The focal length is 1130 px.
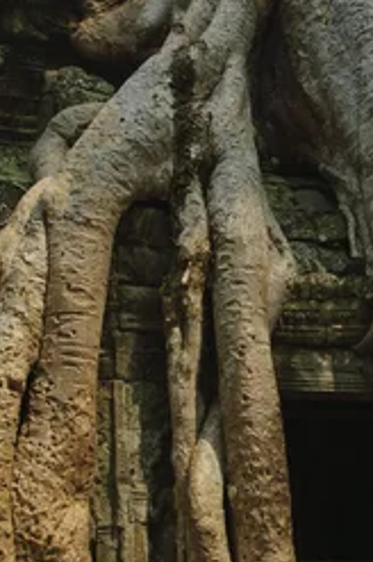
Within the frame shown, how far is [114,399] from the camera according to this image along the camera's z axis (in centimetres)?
461

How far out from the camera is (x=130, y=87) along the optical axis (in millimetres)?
5005

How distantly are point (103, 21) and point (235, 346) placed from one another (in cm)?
225

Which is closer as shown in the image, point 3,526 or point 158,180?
point 3,526

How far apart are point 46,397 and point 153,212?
3.45 feet

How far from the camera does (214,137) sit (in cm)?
506

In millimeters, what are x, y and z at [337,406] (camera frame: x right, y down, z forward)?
(680, 562, 5090)

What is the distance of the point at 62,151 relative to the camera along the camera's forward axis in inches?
200

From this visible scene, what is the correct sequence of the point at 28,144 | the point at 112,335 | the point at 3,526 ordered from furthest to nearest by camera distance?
1. the point at 28,144
2. the point at 112,335
3. the point at 3,526

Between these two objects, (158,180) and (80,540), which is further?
(158,180)

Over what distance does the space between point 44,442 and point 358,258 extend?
1.76 m

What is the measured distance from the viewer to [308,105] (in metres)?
5.65

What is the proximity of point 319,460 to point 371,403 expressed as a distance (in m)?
0.86

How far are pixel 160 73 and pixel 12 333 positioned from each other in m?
1.51

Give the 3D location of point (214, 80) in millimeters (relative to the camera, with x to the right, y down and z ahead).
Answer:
(133, -940, 5298)

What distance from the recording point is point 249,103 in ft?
17.6

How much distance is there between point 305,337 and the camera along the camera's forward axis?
16.1 ft

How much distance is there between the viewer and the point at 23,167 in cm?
550

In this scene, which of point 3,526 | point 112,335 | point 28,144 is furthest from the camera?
point 28,144

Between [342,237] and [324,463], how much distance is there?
52.5 inches

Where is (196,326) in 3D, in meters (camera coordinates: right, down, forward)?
(0.04, 0.18, 4.53)

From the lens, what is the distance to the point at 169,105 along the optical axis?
5009mm

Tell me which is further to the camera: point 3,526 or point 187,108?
point 187,108
